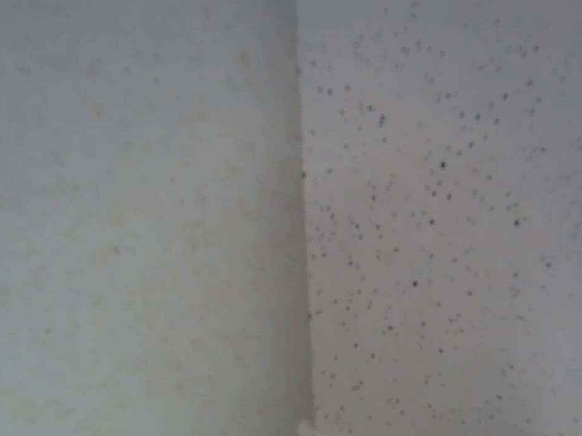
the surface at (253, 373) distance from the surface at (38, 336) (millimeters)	44
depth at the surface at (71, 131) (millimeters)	90
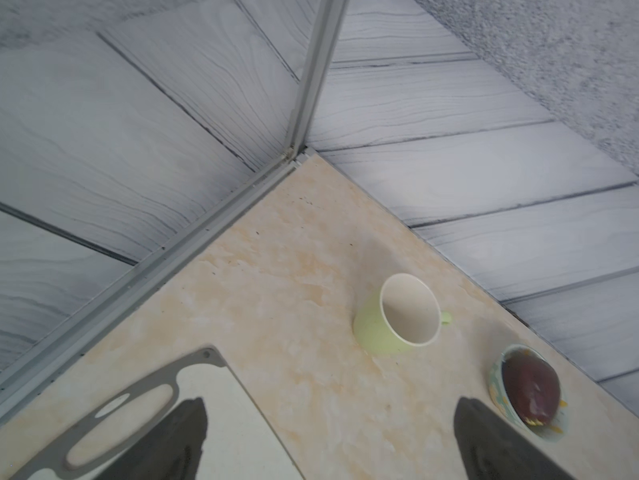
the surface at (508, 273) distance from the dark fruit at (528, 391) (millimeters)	195
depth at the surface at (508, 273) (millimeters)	482
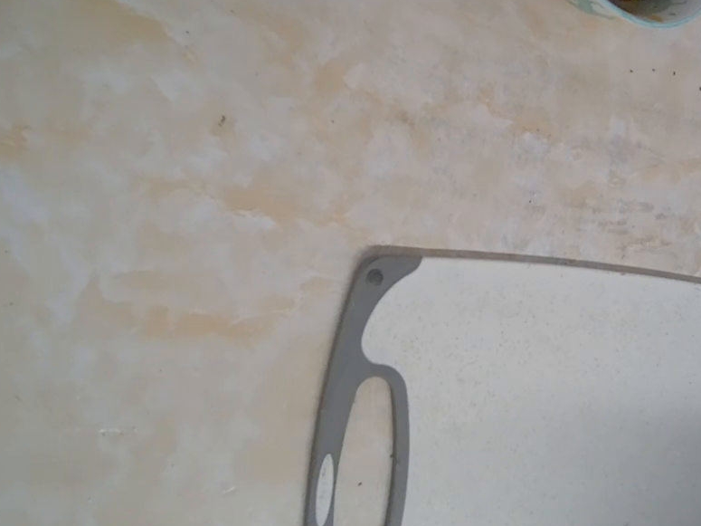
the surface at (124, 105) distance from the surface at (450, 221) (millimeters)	150
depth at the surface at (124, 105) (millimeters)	245
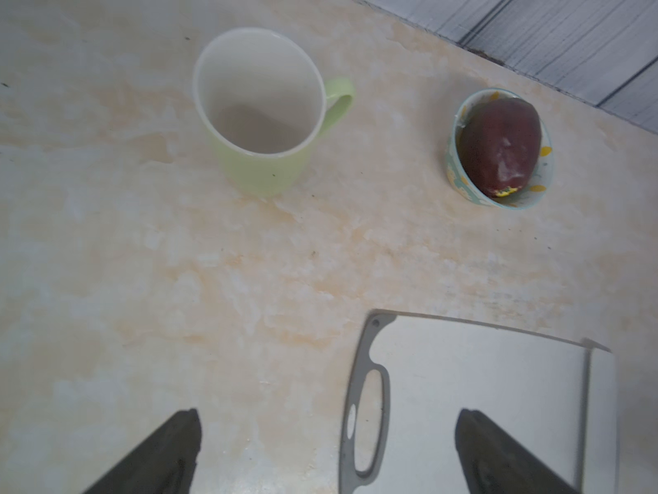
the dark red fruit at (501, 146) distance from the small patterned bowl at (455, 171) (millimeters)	42
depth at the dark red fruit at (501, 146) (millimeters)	265
